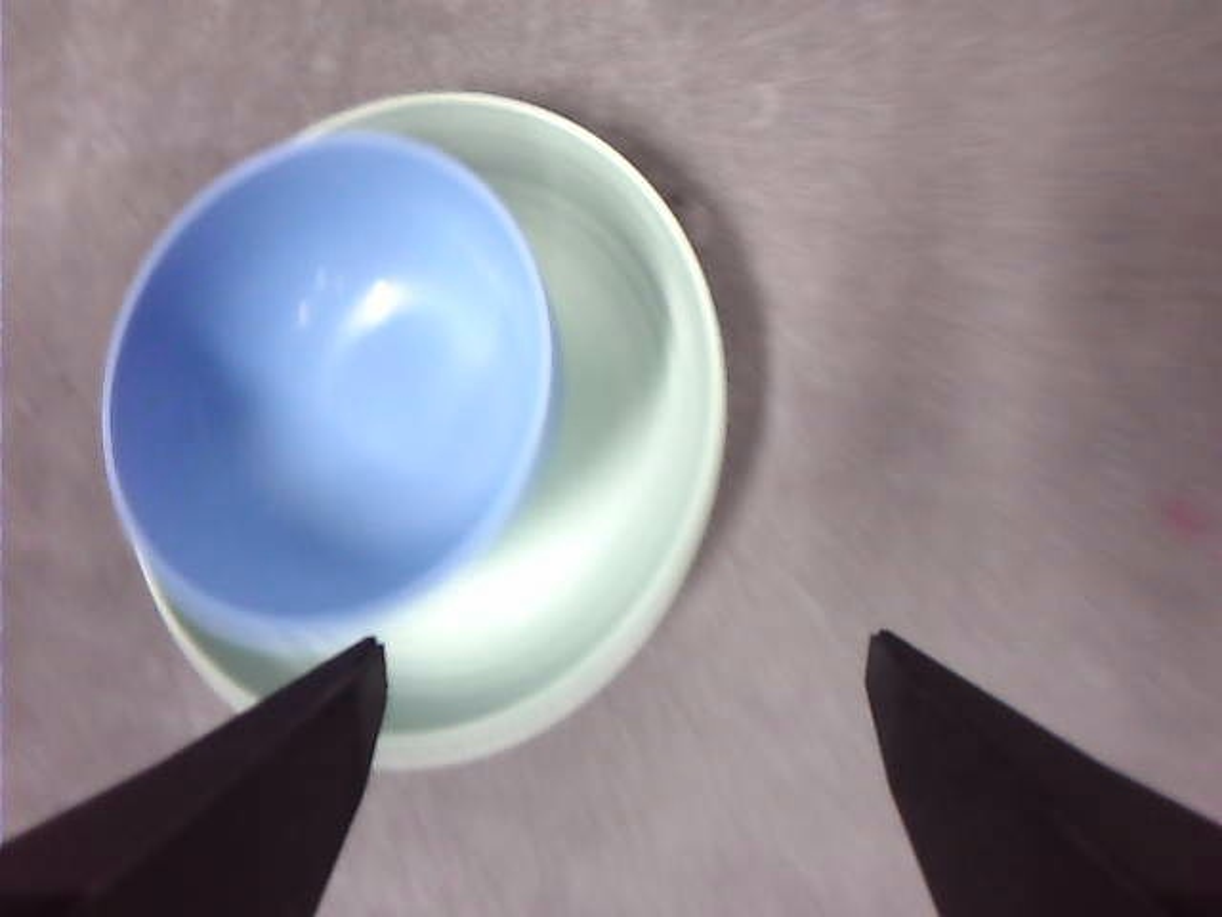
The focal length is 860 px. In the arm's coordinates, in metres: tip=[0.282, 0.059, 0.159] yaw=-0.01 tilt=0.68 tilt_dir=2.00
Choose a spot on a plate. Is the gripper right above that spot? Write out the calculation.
Plate: at (631, 383)
Going straight down, the gripper lands at: (776, 664)
Error right in the picture ≈ -0.041 m
Error up in the picture ≈ 0.086 m
Picture right, in the arm's axes = (cos(yaw), sin(yaw)) = (cos(-0.01), sin(-0.01)) = (1.000, -0.010)
Picture up, in the arm's axes = (-sin(yaw), cos(yaw)) = (0.010, 1.000)
Move = error right * picture right + error up * picture up = -0.041 * (1.000, -0.010) + 0.086 * (0.010, 1.000) = (-0.040, 0.086) m
Target = tip + move = (0.282, 0.059) + (-0.040, 0.086) = (0.242, 0.145) m
Distance to move = sqrt((-0.040)^2 + 0.086^2) = 0.095 m
Lined up (within 0.02 m)? 0.095 >= 0.02, so no
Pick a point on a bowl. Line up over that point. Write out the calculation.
Bowl: at (327, 383)
Going straight down, the gripper lands at: (776, 664)
Error right in the picture ≈ -0.150 m
Error up in the picture ≈ 0.094 m
Picture right, in the arm's axes = (cos(yaw), sin(yaw)) = (cos(-0.01), sin(-0.01)) = (1.000, -0.010)
Picture up, in the arm's axes = (-sin(yaw), cos(yaw)) = (0.010, 1.000)
Move = error right * picture right + error up * picture up = -0.150 * (1.000, -0.010) + 0.094 * (0.010, 1.000) = (-0.149, 0.096) m
Target = tip + move = (0.282, 0.059) + (-0.149, 0.096) = (0.133, 0.155) m
Distance to move = sqrt((-0.149)^2 + 0.096^2) = 0.177 m
Already lined up (within 0.02 m)? 0.177 >= 0.02, so no
